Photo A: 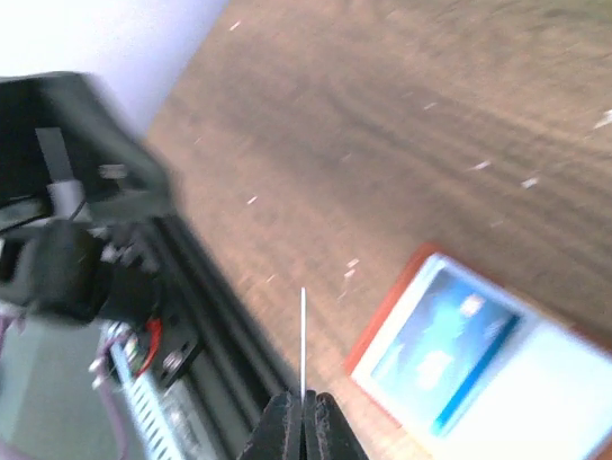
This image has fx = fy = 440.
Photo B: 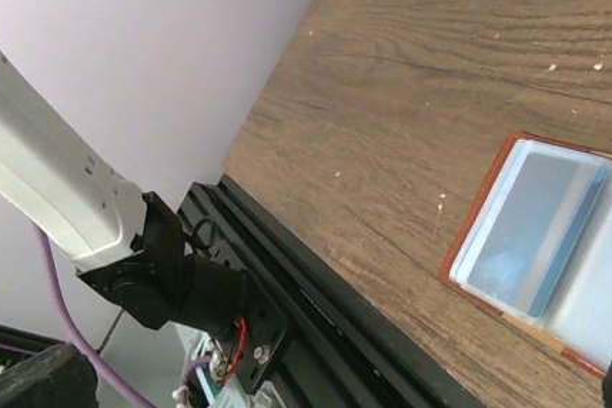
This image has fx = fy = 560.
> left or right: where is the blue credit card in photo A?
Right
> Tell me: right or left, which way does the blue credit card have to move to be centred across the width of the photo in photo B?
Left
